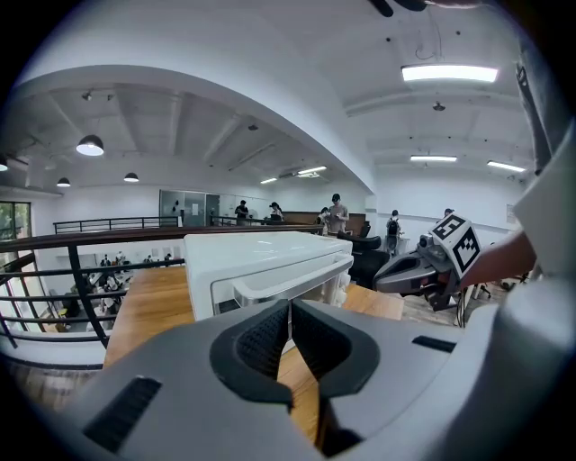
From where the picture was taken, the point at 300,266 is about 0.24 m away.
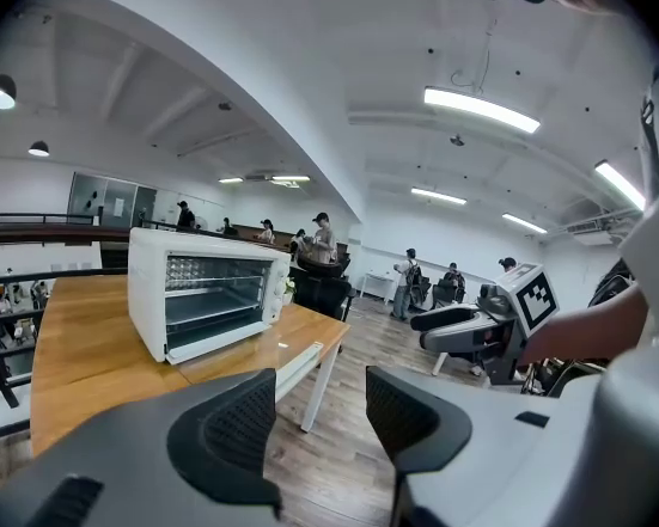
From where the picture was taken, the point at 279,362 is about 0.43 m away.
